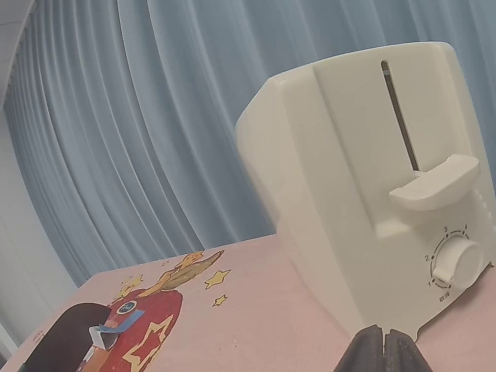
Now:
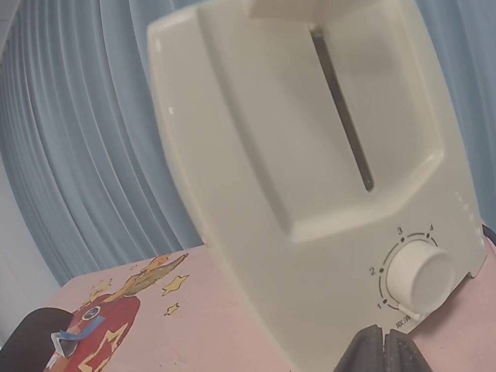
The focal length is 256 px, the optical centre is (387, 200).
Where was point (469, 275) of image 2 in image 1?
[490, 264]
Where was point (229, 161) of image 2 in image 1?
[339, 180]
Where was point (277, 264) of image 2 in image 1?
[365, 251]
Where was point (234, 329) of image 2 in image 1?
[289, 313]
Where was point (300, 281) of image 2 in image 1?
[379, 263]
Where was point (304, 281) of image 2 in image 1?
[382, 263]
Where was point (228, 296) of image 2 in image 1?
[277, 286]
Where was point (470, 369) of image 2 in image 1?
[494, 332]
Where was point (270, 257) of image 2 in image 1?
[361, 247]
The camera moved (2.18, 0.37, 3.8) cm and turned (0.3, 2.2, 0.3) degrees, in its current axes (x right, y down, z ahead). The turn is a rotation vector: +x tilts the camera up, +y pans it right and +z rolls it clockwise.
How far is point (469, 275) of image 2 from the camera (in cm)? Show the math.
In image 1: (490, 264)
Lens distortion: too large to triangulate
Depth by eye: about 14.3 cm
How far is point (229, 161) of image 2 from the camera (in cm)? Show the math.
In image 1: (339, 180)
Lens distortion: too large to triangulate
Depth by eye: about 6.7 cm
